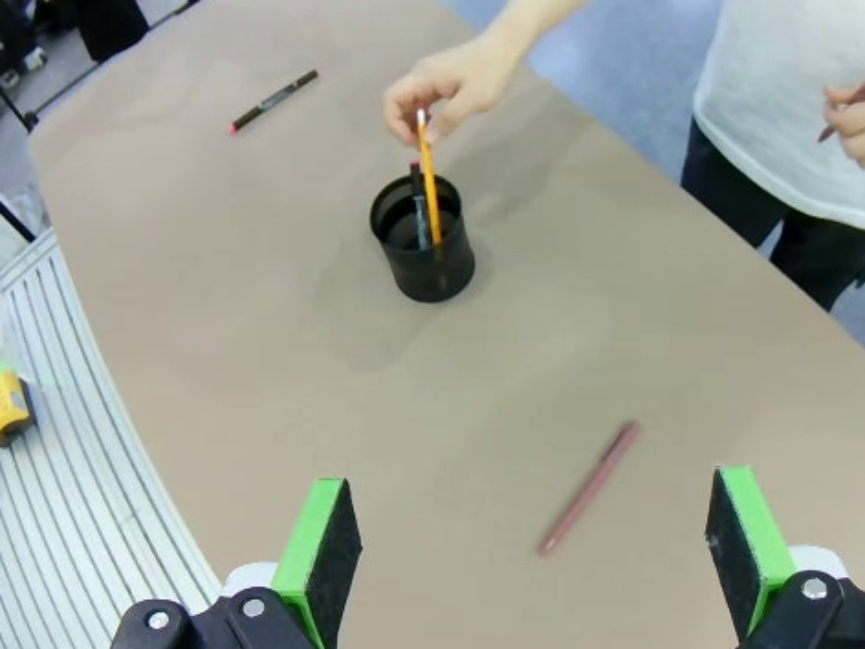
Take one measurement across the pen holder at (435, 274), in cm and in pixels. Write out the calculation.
Actual span ≈ 12.0 cm
Edge pixels: (407, 176), (436, 301)
Span in pixels = √((436 - 407)² + (301 - 176)²) = 128 px
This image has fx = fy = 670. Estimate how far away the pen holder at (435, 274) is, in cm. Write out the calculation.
Depth = focal length × actual span / span in pixels = 670 × 12.0 / 128 = 62.8 cm
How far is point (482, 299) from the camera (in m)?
0.637
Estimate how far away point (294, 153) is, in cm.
73.8
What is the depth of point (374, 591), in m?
0.518
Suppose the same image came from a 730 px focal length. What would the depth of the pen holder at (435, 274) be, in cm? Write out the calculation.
Depth = focal length × actual span / span in pixels = 730 × 12.0 / 128 = 68.4 cm
